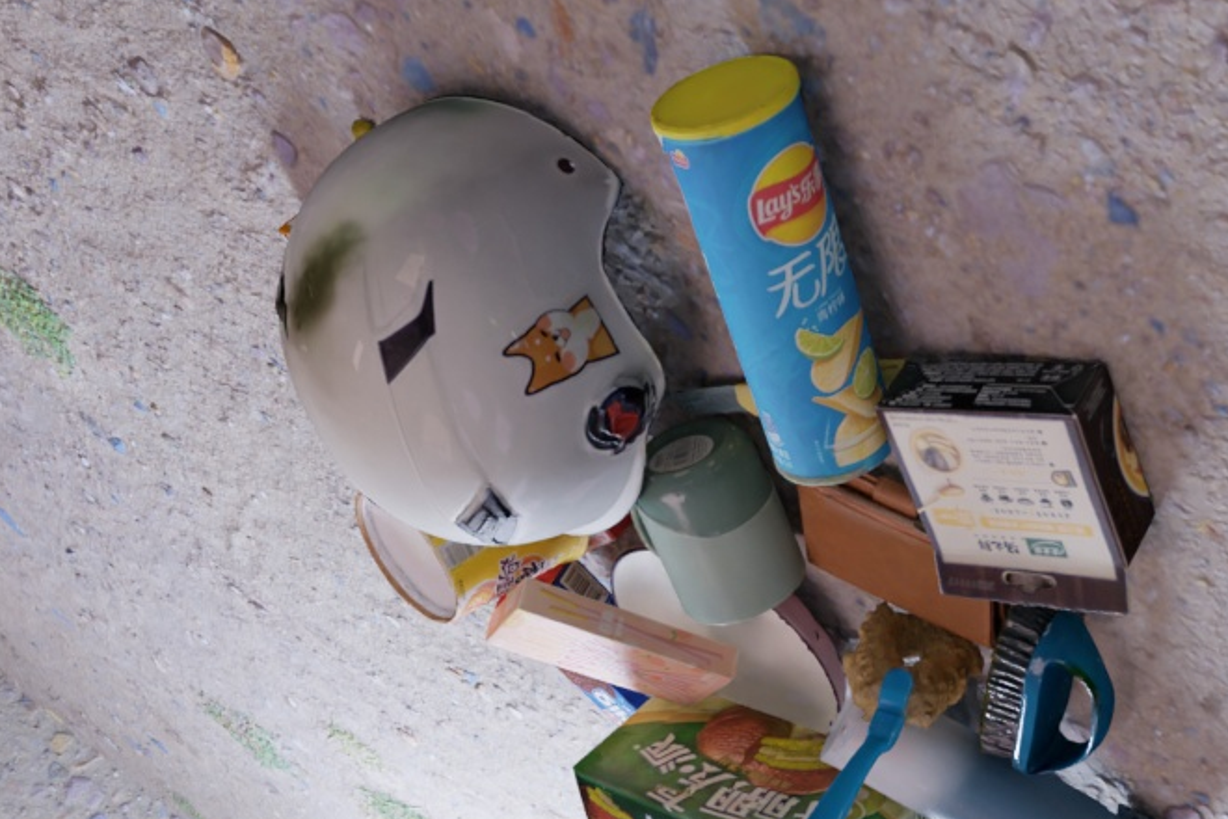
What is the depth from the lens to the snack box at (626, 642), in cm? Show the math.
Edge pixels: (496, 607), (731, 681)
True size across the view ≈ 16.9 cm
Size in pixels = √((731 − 496)² + (681 − 607)²) = 246 px
Focal length ≈ 1710 px
Depth = focal length × true size / size in pixels = 1710 × 16.9 / 246 = 117.5 cm
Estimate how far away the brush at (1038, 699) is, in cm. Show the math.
Edge pixels: (1041, 608), (1041, 774)
True size across the view ≈ 9.6 cm
Size in pixels = 774 − 608 = 166 px
Depth = focal length × true size / size in pixels = 1710 × 9.6 / 166 = 98.9 cm
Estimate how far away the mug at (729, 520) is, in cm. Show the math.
Edge pixels: (667, 428), (761, 615)
True size across the view ≈ 12.9 cm
Size in pixels = √((761 − 667)² + (615 − 428)²) = 209 px
Depth = focal length × true size / size in pixels = 1710 × 12.9 / 209 = 105.5 cm
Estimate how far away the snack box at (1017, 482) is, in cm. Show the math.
Edge pixels: (905, 482), (1147, 484)
True size across the view ≈ 12.3 cm
Size in pixels = √((1147 − 905)² + (484 − 482)²) = 242 px
Depth = focal length × true size / size in pixels = 1710 × 12.3 / 242 = 86.9 cm
